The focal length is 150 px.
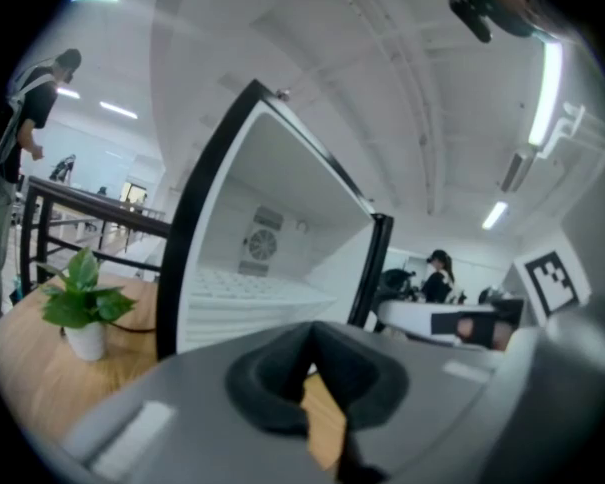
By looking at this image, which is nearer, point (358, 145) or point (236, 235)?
point (236, 235)

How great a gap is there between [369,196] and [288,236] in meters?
4.720

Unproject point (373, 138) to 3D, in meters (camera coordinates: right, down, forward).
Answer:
(1.368, -2.052, 2.454)

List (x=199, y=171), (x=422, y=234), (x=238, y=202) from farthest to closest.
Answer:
(x=422, y=234) > (x=238, y=202) > (x=199, y=171)

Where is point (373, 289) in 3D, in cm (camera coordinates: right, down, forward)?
(18.7, 12.5, 36.2)

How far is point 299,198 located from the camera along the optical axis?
34.9cm

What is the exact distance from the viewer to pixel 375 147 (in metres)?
2.617

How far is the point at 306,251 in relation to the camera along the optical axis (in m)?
0.494

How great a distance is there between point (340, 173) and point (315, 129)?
3.162m

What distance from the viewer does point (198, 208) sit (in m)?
0.114

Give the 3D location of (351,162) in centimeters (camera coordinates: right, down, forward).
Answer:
(114.1, -189.4, 323.2)

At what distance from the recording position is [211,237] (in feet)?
0.979

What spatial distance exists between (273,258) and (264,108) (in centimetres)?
34.5

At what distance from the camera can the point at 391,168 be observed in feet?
9.767

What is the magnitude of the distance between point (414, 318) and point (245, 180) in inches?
14.50

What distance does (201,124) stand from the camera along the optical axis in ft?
7.957

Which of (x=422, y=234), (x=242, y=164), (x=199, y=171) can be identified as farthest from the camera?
(x=422, y=234)

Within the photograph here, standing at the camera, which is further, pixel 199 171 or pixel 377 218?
pixel 377 218

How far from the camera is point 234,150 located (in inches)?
4.95

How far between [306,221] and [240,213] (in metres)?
0.214

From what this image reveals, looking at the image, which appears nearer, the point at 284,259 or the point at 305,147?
the point at 305,147

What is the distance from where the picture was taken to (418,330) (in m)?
0.091

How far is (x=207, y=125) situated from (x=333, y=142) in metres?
2.758
